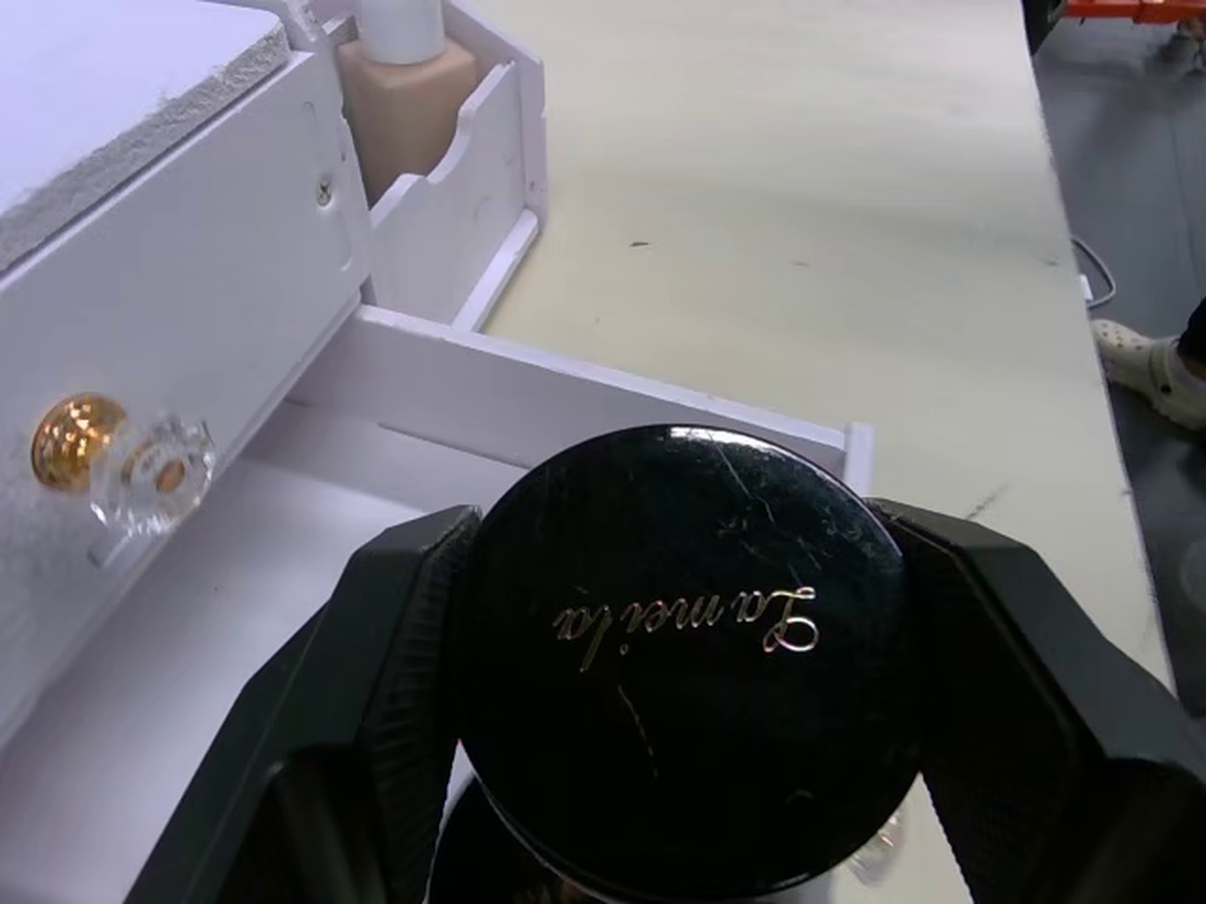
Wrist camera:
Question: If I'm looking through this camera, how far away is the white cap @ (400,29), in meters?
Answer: 0.202 m

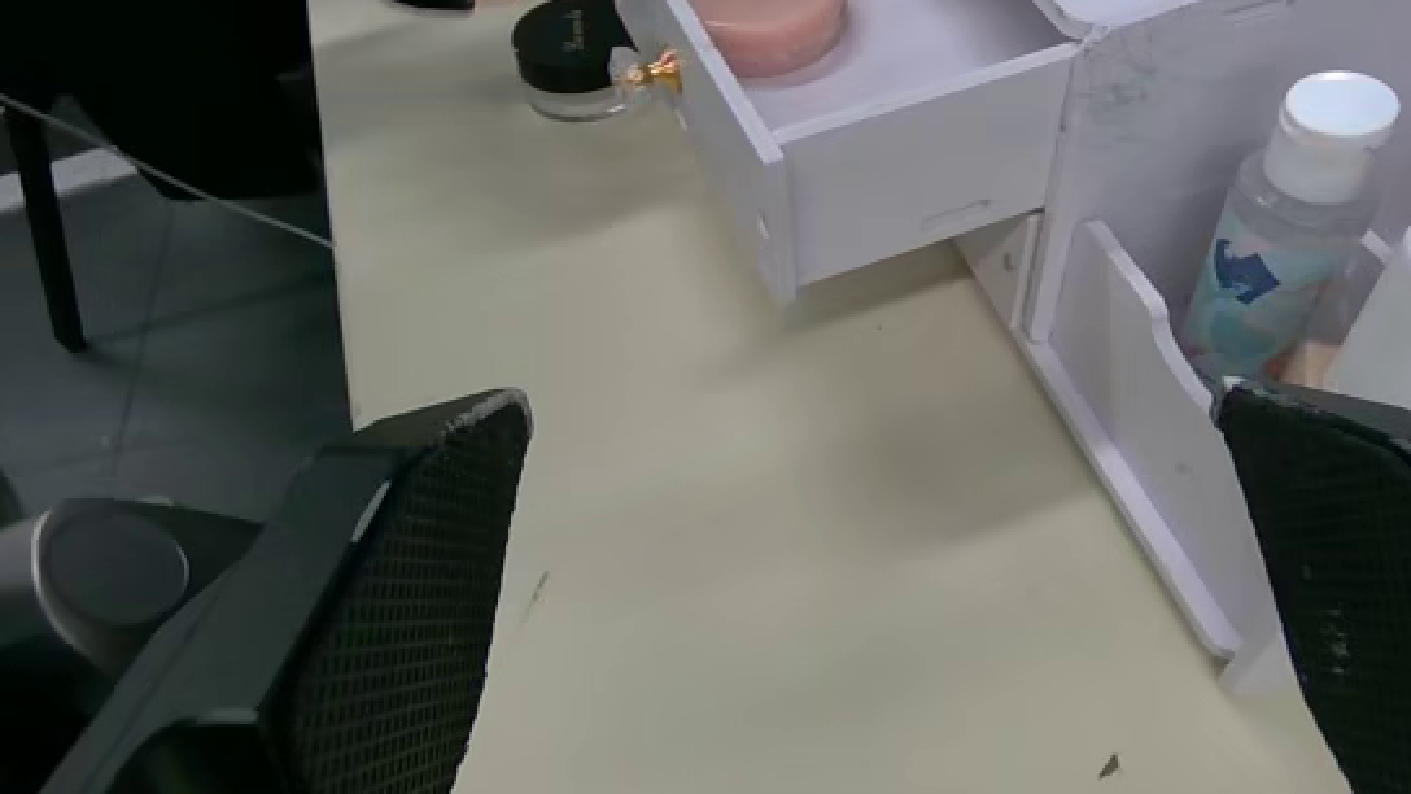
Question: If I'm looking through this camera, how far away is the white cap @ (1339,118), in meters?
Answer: 0.215 m

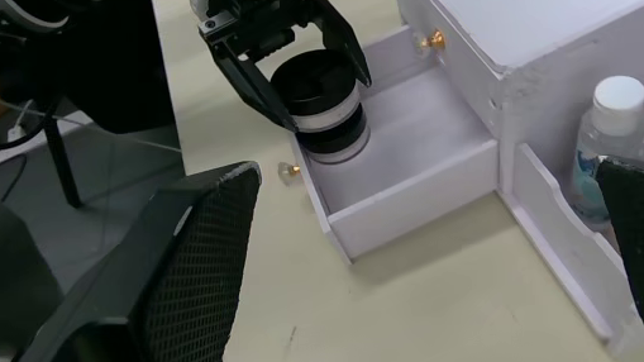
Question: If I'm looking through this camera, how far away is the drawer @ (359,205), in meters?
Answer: 0.293 m

